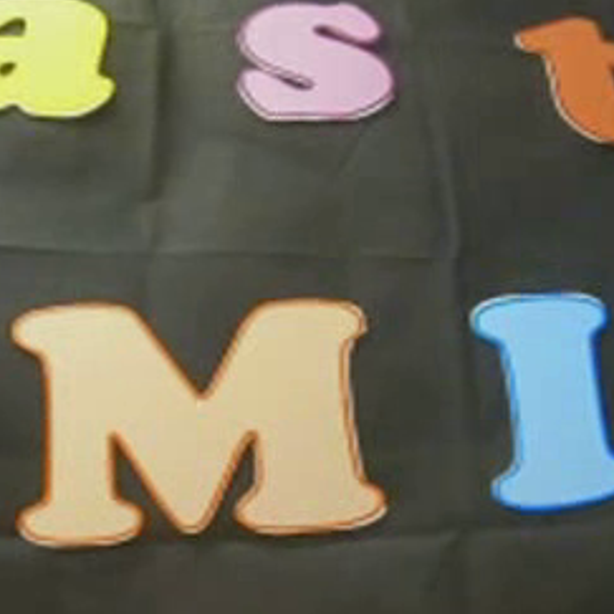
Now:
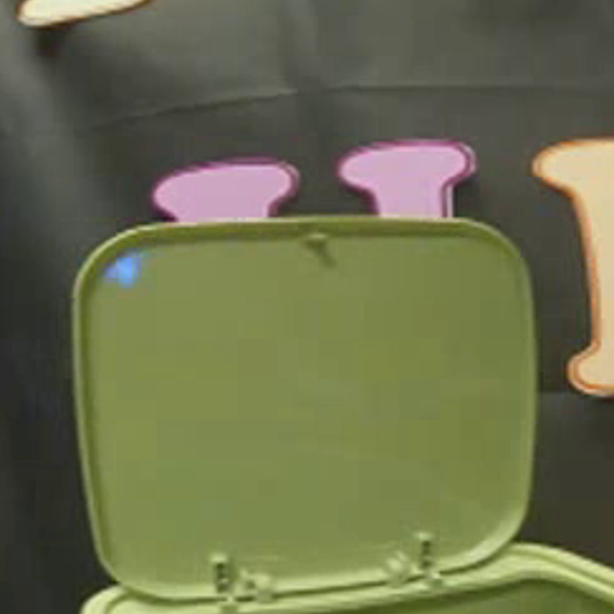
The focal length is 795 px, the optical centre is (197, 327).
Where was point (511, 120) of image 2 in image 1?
[6, 280]
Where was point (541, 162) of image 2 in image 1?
[19, 326]
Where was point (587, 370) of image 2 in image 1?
[35, 523]
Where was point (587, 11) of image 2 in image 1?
[120, 168]
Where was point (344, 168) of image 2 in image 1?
out of view
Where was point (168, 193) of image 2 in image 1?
out of view
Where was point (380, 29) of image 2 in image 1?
out of view
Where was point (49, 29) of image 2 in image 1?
out of view
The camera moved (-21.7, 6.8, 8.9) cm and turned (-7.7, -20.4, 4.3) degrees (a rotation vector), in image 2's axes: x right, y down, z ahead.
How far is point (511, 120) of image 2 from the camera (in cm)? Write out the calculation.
In image 1: (6, 280)
Lens distortion: too large to triangulate
Depth by eye ≈ 67.4 cm
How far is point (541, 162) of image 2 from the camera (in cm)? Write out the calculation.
In image 1: (19, 326)
Lens distortion: too large to triangulate
Depth by eye ≈ 65.7 cm
